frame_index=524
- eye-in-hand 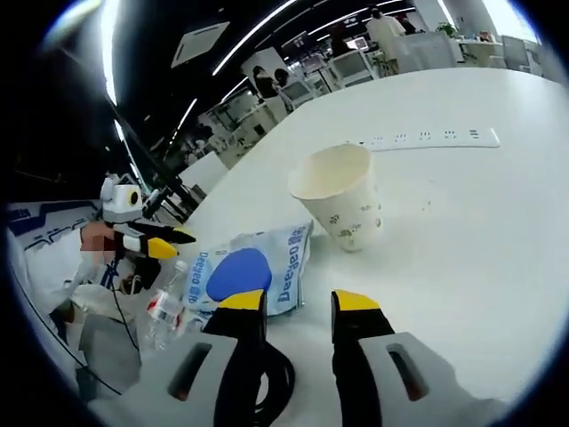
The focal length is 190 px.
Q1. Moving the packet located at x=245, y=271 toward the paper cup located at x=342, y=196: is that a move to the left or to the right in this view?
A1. Right.

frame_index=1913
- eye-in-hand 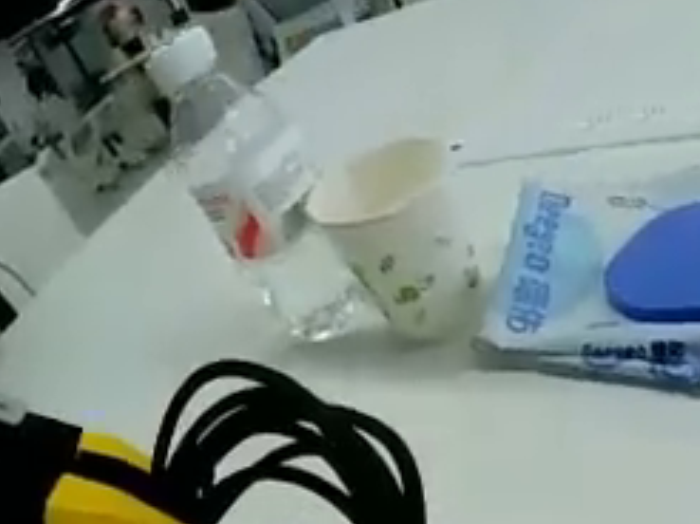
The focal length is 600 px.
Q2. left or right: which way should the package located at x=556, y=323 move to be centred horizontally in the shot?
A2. Left.

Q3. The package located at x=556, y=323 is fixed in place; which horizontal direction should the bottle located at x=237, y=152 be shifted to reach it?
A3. Right.

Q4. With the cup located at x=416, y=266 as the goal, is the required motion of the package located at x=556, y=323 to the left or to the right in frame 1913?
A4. Left.

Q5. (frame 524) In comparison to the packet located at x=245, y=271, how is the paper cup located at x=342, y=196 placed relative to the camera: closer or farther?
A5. Closer.

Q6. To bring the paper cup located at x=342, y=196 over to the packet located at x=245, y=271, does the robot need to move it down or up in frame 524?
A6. Down.

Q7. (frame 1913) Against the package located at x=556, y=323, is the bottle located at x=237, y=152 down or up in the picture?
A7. Up.

